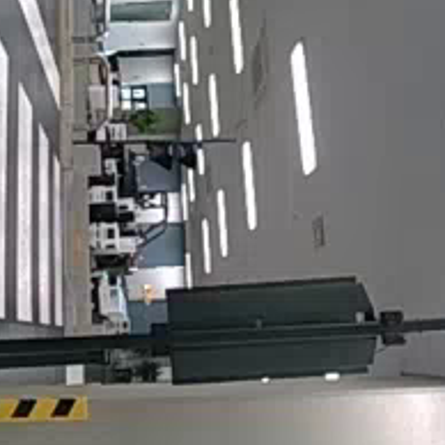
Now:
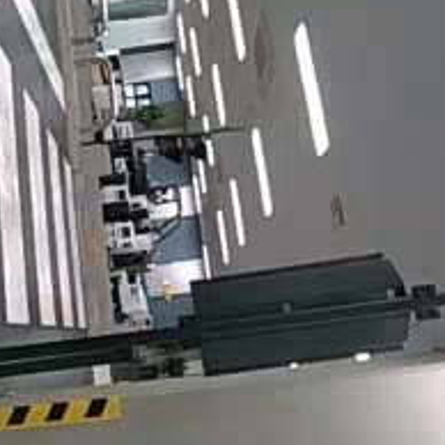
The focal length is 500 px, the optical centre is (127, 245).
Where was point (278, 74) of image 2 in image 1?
[273, 90]
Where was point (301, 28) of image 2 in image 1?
[299, 48]
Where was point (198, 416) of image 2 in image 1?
[164, 423]
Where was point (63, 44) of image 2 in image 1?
[62, 41]
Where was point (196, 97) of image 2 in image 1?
[191, 105]
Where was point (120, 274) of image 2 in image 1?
[101, 274]
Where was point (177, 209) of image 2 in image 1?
[164, 215]
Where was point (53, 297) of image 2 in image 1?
[32, 293]
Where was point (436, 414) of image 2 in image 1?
[397, 437]
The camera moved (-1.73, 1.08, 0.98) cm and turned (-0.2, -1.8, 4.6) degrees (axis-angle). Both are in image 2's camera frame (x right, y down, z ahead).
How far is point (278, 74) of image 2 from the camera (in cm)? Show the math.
In image 1: (273, 90)
Lens distortion: small
Corrected for the turn = (273, 90) rotated by (0.2, 1.8, -4.6) degrees = (277, 75)
Disparity in x = 277 − 278 = -1 px, too small to triangulate
Depth by eye ≈ 563.3 cm
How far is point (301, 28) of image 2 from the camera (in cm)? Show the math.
In image 1: (299, 48)
Lens distortion: small
Corrected for the turn = (299, 48) rotated by (0.2, 1.8, -4.6) degrees = (300, 30)
Disparity in y = 30 − 28 = 2 px, too small to triangulate
Depth by eye ≈ 462.4 cm
